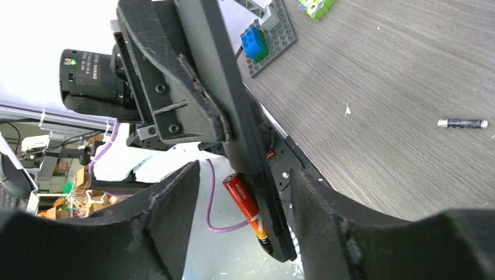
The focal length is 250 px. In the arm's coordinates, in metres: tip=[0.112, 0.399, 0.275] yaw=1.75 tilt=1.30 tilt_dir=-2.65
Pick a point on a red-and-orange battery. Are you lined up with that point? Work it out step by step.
Red-and-orange battery: pixel (247, 204)
Going straight down, the gripper lands at: (243, 169)
Offset right in the image ≈ 0.003 m
Offset up in the image ≈ -0.020 m
Image right, in the arm's axes = (cos(yaw), sin(yaw)) = (cos(1.75), sin(1.75)) = (-0.178, 0.984)
Image up, in the arm's axes = (-sin(yaw), cos(yaw)) = (-0.984, -0.178)
Move = offset right × image right + offset up × image up = 0.003 × (-0.178, 0.984) + (-0.020) × (-0.984, -0.178) = (0.019, 0.007) m
Target = tip + move = (0.112, 0.399) + (0.019, 0.007) = (0.131, 0.406) m
Distance to move = √(0.019² + 0.007²) = 0.02025 m
Lined up (within 0.02 m)? 0.02025 ≥ 0.02, so no
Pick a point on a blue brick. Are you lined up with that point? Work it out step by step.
Blue brick: pixel (252, 43)
Going straight down, the gripper lands at: (243, 169)
Offset right in the image ≈ -0.207 m (measured parallel to the ground, though from here the point appears right of the landing spot)
Offset up in the image ≈ 0.303 m
Image right, in the arm's axes = (cos(yaw), sin(yaw)) = (cos(1.75), sin(1.75)) = (-0.178, 0.984)
Image up, in the arm's axes = (-sin(yaw), cos(yaw)) = (-0.984, -0.178)
Move = offset right × image right + offset up × image up = -0.207 × (-0.178, 0.984) + 0.303 × (-0.984, -0.178) = (-0.261, -0.258) m
Target = tip + move = (0.112, 0.399) + (-0.261, -0.258) = (-0.149, 0.141) m
Distance to move = √((-0.261)² + (-0.258)²) = 0.367 m
Lined up (within 0.02 m)? 0.367 ≥ 0.02, so no
